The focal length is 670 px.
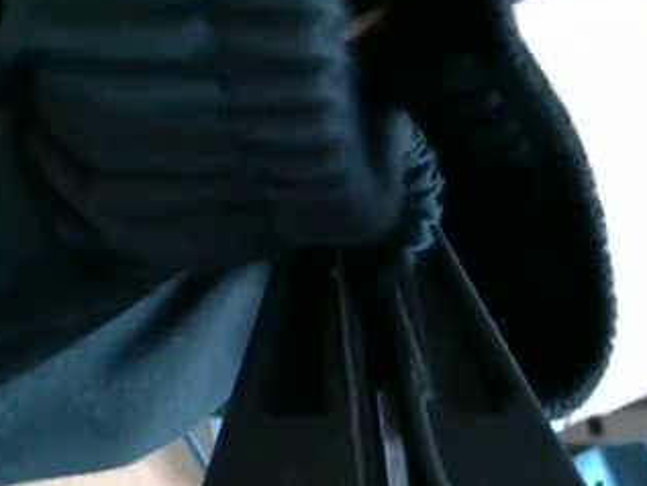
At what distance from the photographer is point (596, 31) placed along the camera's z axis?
4.297 feet

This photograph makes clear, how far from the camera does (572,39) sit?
1304 mm

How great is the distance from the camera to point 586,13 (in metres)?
1.301

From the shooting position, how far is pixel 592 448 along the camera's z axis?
428mm

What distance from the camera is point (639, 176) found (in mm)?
1367

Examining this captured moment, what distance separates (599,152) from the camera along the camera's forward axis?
1338 millimetres

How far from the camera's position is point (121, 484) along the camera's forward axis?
4.190 feet
